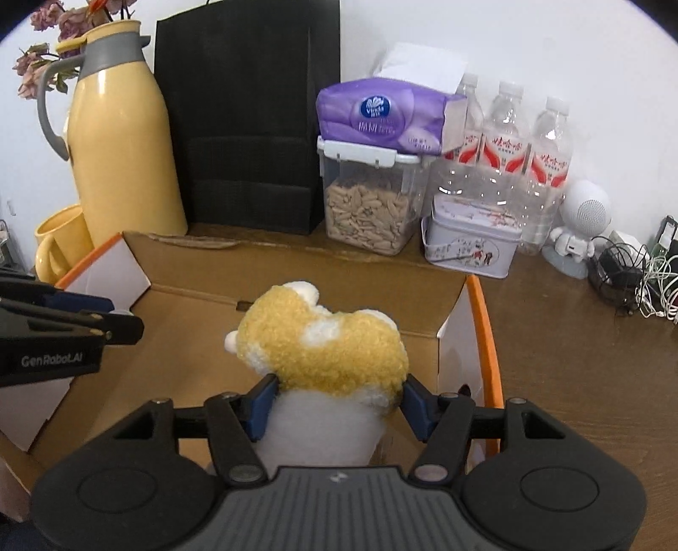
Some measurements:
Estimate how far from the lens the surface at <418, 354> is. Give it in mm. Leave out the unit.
245
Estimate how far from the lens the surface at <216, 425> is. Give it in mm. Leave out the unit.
75
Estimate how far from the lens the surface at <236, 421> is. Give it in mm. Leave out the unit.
78
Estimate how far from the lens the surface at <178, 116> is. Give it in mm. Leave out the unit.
340
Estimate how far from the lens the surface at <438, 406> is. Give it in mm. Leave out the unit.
98
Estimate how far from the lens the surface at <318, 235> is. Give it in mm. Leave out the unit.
395
